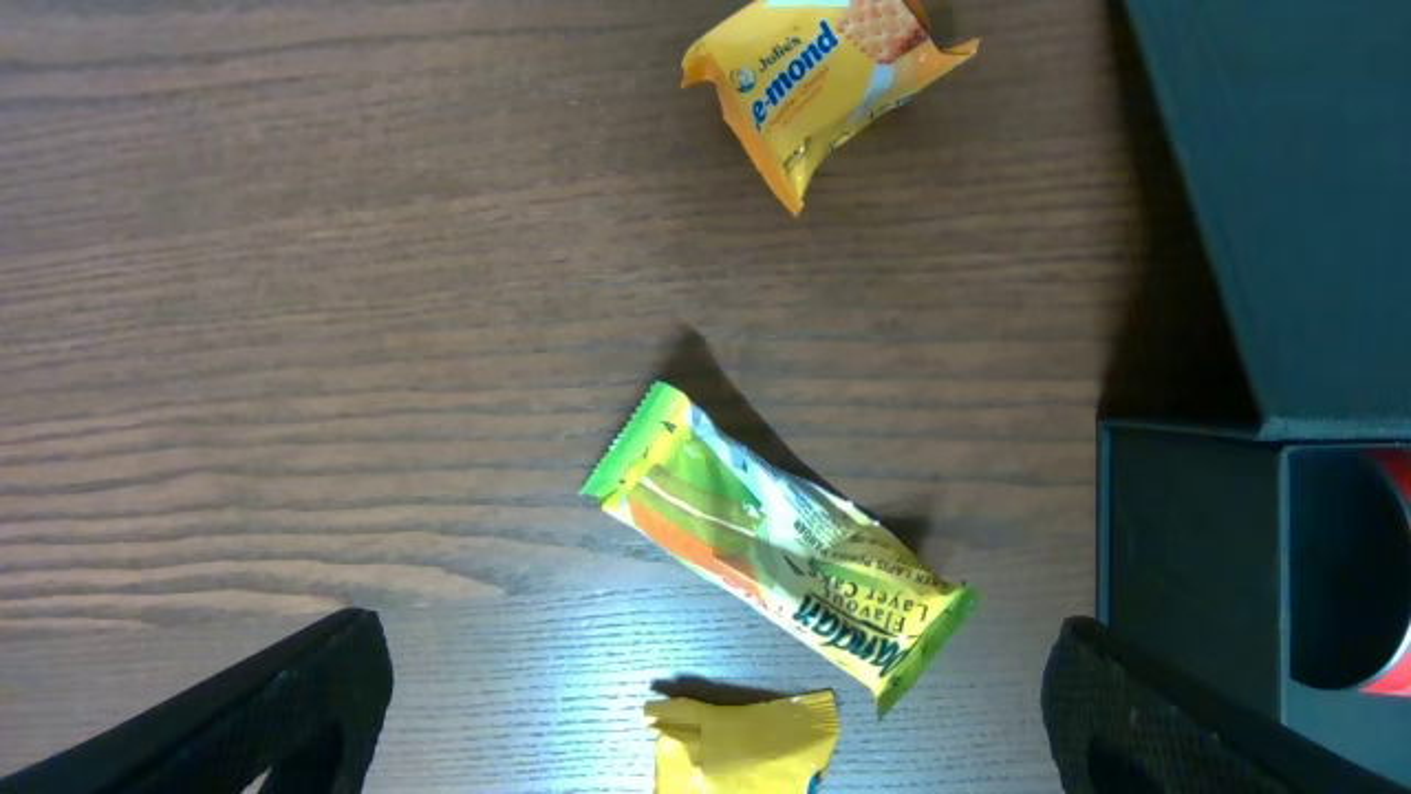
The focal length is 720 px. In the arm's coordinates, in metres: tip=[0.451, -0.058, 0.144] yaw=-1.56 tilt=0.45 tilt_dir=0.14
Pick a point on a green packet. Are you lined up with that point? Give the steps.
Green packet: pixel (781, 541)
Spot straight below the gripper: (733, 506)
Offset right in the picture ≈ 0.015 m
Offset up in the picture ≈ -0.011 m
Picture right, in the arm's axes = (cos(yaw), sin(yaw)) = (cos(-1.56), sin(-1.56)) = (0.011, -1.000)
Picture up, in the arm's axes = (-sin(yaw), cos(yaw)) = (1.000, 0.011)
Move = offset right × picture right + offset up × picture up = 0.015 × (0.011, -1.000) + (-0.011) × (1.000, 0.011) = (-0.011, -0.015) m
New position = tip + move = (0.451, -0.058) + (-0.011, -0.015) = (0.440, -0.073) m
Distance to move = √((-0.011)² + (-0.015)²) = 0.019 m
Lined up (within 0.02 m)? 0.019 < 0.02, so yes
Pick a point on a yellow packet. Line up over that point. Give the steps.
Yellow packet: pixel (733, 748)
Spot straight below the gripper: (733, 506)
Offset right in the picture ≈ 0.000 m
Offset up in the picture ≈ -0.079 m
Picture right, in the arm's axes = (cos(yaw), sin(yaw)) = (cos(-1.56), sin(-1.56)) = (0.011, -1.000)
Picture up, in the arm's axes = (-sin(yaw), cos(yaw)) = (1.000, 0.011)
Move = offset right × picture right + offset up × picture up = 0.000 × (0.011, -1.000) + (-0.079) × (1.000, 0.011) = (-0.079, -0.001) m
New position = tip + move = (0.451, -0.058) + (-0.079, -0.001) = (0.372, -0.059) m
Distance to move = √((-0.079)² + (-0.001)²) = 0.079 m
Lined up to begin with (within 0.02 m)? 0.079 ≥ 0.02, so no
